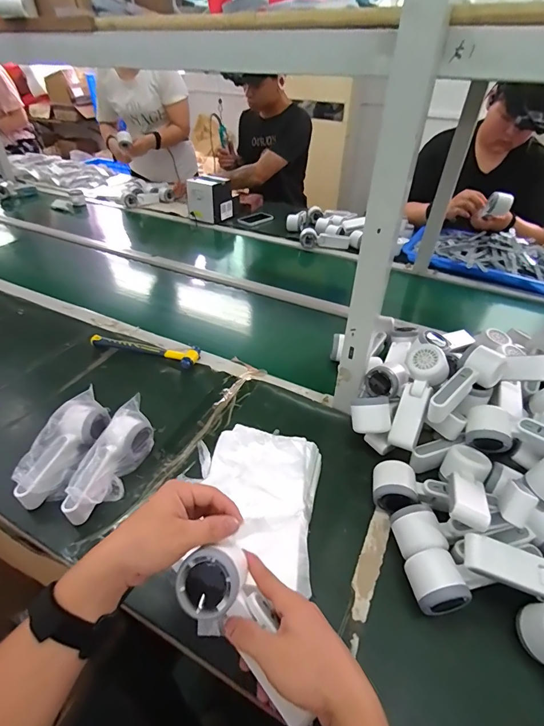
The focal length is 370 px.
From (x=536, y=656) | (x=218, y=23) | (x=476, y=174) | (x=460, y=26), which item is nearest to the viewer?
(x=460, y=26)

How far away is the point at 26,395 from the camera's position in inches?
27.56

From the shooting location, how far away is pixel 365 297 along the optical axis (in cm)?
52.6

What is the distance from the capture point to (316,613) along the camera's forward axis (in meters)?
0.313

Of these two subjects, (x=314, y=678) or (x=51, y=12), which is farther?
(x=51, y=12)

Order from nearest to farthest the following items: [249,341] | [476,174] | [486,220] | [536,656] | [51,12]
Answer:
[536,656]
[51,12]
[486,220]
[476,174]
[249,341]

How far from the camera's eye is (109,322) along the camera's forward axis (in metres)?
0.881

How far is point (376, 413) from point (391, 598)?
0.780 feet

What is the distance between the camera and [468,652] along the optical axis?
40.7 centimetres

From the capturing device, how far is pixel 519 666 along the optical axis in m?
0.397

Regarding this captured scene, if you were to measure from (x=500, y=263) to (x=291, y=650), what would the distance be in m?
1.160

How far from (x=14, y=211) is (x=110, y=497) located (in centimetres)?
169.5

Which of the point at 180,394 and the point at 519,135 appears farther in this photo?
the point at 519,135

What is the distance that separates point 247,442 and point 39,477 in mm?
294

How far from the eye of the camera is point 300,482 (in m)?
0.511

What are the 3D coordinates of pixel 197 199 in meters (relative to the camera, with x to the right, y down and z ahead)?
(-0.279, -0.612, 1.376)

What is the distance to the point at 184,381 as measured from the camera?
736 mm

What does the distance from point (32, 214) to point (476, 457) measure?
6.500ft

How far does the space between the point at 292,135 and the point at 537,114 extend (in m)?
0.903

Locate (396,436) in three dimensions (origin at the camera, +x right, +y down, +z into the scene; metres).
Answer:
(0.191, 0.112, 0.563)

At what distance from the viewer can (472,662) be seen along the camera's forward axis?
1.312 ft

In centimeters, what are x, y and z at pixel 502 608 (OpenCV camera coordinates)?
(27.2, 29.0, 43.5)

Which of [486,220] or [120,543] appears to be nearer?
[120,543]
